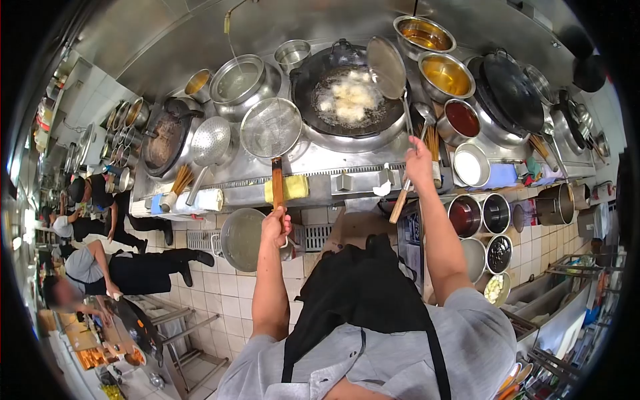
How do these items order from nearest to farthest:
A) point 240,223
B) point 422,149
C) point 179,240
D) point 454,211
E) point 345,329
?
point 345,329
point 422,149
point 454,211
point 240,223
point 179,240

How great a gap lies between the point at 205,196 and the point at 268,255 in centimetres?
45.1

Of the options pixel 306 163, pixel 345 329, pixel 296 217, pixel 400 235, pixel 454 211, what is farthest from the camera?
pixel 296 217

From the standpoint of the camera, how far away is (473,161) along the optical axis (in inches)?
23.98

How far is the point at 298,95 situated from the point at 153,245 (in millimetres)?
2123

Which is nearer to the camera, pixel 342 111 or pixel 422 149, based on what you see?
pixel 422 149

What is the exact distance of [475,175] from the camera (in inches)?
24.23

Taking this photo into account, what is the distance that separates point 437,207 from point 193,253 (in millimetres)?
1866

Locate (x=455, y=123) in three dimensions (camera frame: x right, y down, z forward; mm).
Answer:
(507, -284, 604)

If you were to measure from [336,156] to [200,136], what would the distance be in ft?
2.27

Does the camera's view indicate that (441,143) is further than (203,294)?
No

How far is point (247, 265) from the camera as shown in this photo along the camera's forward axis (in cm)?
93.8

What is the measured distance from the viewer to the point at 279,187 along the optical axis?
694 mm

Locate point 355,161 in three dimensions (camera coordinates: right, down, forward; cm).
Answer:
(14.7, -15.7, 82.2)

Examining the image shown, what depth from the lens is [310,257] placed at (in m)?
1.49

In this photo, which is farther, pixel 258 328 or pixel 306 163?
pixel 306 163

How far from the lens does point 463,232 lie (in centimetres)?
59.7

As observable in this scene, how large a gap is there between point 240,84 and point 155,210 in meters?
0.78

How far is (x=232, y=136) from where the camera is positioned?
35.77 inches

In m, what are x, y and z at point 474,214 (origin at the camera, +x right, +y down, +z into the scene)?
(0.580, 0.055, 0.606)

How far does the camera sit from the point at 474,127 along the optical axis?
0.59 m

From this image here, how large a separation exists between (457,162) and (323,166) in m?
0.54

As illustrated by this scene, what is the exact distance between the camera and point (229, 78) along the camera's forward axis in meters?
0.82
